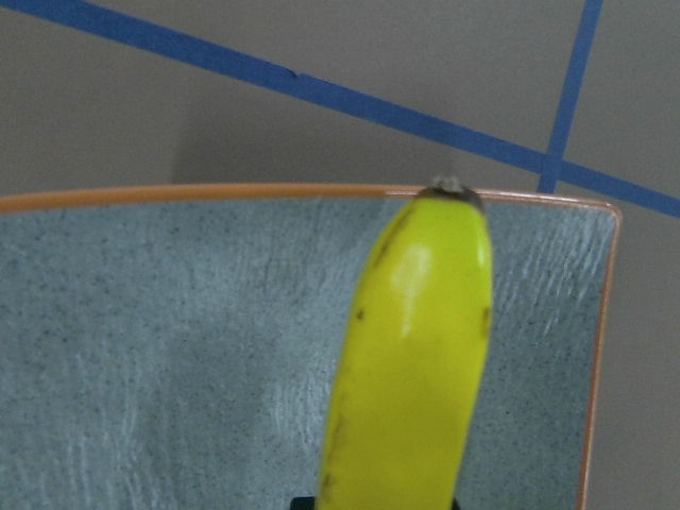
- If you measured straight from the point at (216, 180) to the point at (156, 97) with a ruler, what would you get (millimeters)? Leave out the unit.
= 37
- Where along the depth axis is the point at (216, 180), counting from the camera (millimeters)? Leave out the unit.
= 194
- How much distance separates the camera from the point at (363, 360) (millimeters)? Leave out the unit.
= 125
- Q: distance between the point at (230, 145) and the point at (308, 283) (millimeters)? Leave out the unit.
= 69
